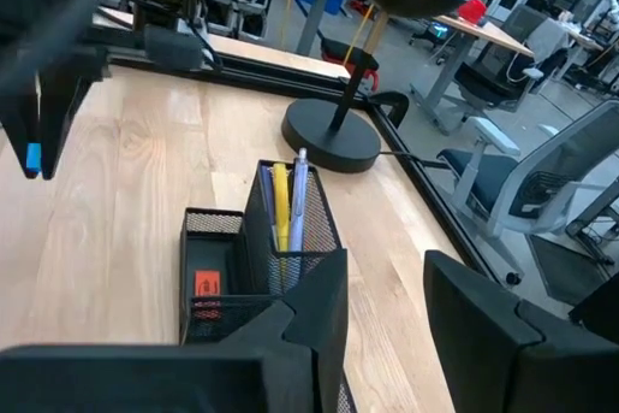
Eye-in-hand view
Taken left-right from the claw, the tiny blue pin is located 8 in left.
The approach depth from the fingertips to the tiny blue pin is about 5 in.
